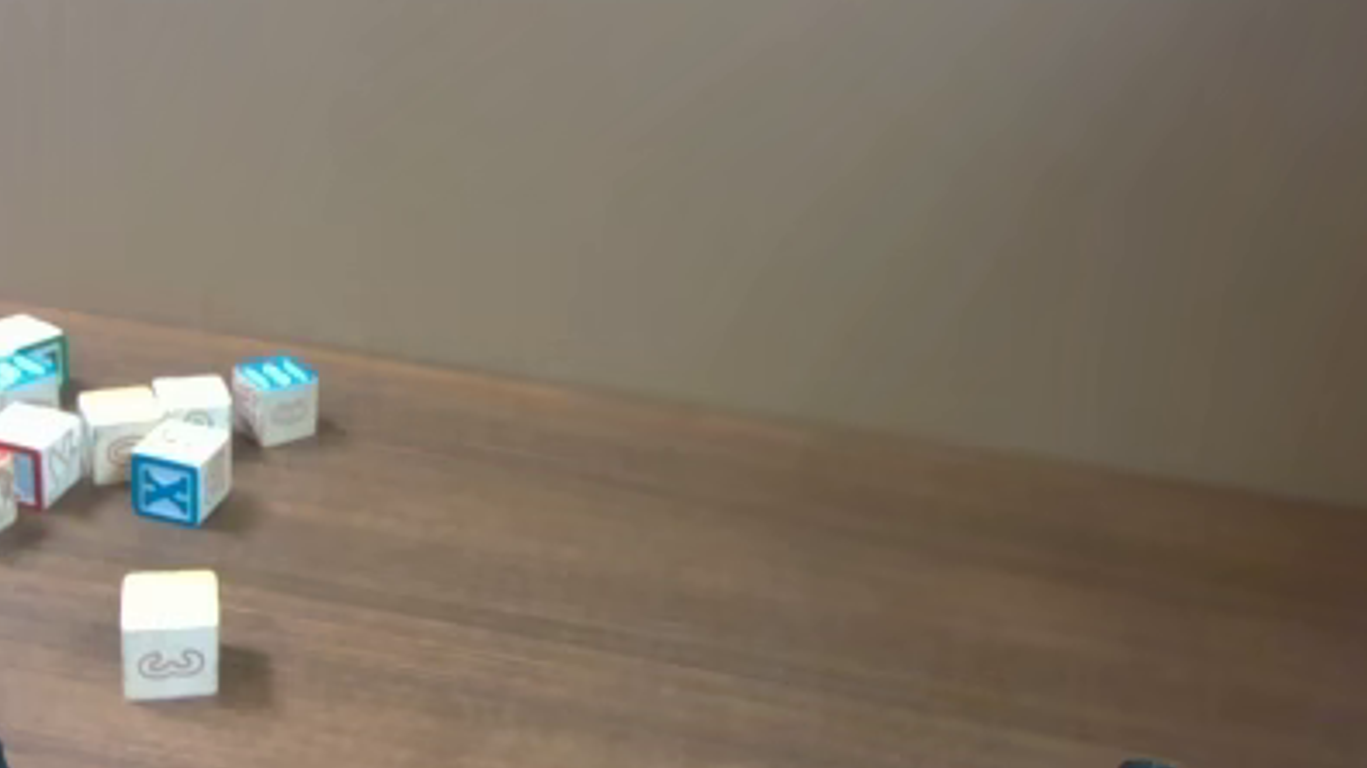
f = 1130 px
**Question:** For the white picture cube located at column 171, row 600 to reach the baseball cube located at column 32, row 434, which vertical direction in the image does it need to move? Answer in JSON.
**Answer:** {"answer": "up"}

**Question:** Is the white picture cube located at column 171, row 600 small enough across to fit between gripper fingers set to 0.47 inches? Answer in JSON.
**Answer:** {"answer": false}

